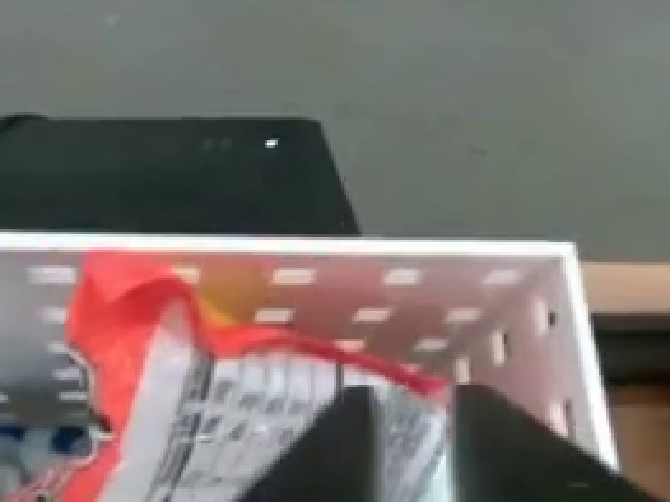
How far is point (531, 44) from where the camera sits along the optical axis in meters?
1.553

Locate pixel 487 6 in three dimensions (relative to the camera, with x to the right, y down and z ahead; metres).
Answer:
(0.290, -0.461, 1.569)

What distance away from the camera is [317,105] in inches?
54.61

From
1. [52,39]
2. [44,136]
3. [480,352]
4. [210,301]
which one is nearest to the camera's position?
[210,301]

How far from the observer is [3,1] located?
4.392ft

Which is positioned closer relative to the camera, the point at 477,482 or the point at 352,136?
the point at 477,482

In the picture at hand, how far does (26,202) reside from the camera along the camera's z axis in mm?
637

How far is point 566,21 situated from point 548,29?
47mm

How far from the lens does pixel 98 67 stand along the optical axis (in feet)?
4.360

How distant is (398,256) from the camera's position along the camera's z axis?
14.3 centimetres

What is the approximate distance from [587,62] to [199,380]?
5.115 ft

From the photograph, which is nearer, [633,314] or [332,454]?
[332,454]

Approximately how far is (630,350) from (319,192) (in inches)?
17.94

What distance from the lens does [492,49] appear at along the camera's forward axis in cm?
152.8

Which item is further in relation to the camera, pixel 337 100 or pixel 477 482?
pixel 337 100

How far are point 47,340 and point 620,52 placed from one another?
63.17 inches

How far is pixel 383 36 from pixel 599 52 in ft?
1.424

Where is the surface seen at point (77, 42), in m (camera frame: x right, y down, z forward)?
(-0.411, -0.334, 1.339)

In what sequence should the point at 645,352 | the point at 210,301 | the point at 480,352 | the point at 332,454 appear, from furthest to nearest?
the point at 645,352, the point at 480,352, the point at 210,301, the point at 332,454

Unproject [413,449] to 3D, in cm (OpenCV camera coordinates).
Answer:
(1.4, 3.6, 14.8)

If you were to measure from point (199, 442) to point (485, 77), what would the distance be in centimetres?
142.8

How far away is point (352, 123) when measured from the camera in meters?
1.387

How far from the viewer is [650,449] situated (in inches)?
10.72
